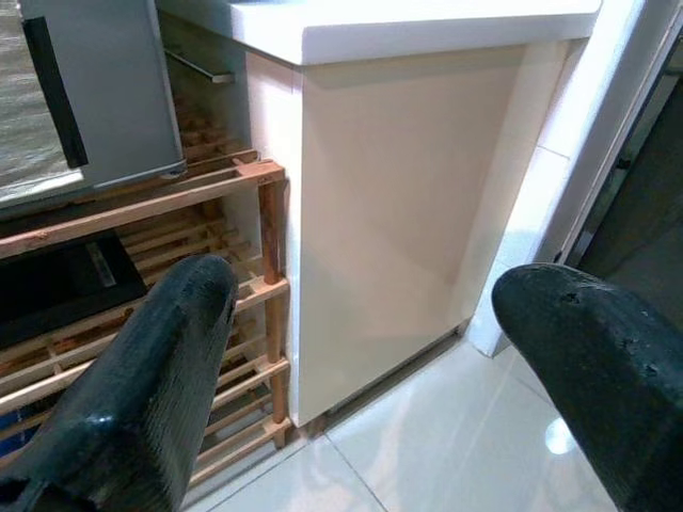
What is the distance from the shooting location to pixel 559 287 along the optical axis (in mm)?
81

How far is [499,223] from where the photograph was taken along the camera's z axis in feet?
2.947

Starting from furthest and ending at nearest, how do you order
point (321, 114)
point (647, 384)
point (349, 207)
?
point (349, 207), point (321, 114), point (647, 384)

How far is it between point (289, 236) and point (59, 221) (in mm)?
264

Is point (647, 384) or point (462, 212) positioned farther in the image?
point (462, 212)

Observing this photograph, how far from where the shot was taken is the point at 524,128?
0.778 metres

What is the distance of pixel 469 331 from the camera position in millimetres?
1075

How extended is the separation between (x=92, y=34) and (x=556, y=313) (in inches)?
16.57

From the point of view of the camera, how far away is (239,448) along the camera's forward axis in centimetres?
82.0

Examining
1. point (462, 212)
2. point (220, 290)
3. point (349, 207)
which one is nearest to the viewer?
point (220, 290)

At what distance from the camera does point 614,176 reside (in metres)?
0.875

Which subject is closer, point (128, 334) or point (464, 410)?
point (128, 334)

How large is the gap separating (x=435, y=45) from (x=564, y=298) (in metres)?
0.530

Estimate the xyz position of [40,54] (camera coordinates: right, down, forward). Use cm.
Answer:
(-24.2, -15.7, 34.2)

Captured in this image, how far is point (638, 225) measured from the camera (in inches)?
34.45

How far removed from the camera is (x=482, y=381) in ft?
3.166

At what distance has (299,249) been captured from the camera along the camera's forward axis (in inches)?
22.78

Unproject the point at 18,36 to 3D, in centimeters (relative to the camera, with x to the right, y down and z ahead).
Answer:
(-24.9, -16.5, 33.1)

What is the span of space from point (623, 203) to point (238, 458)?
0.919m

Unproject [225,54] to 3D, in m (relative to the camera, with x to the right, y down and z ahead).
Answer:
(-0.143, -0.240, 0.523)

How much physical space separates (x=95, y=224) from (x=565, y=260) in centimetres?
92.1

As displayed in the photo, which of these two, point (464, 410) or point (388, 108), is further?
point (464, 410)

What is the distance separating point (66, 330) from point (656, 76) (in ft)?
3.272
